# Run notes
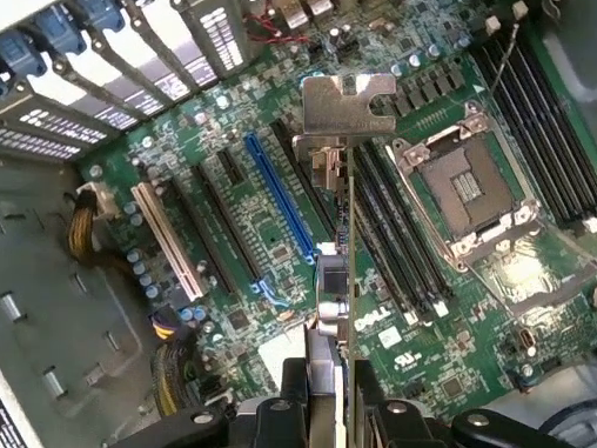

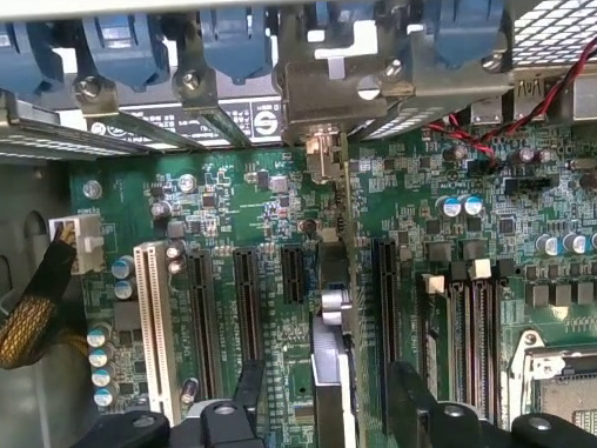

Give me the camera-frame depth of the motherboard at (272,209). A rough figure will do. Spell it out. Eight inches
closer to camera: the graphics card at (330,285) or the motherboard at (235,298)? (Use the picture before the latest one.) The graphics card
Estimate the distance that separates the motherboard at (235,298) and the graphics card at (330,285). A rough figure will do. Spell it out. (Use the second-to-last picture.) Seven inches
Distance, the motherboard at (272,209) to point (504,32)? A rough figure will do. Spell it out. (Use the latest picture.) Five inches
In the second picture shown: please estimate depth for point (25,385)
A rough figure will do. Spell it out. Seven inches
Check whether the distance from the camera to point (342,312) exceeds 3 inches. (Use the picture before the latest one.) Yes
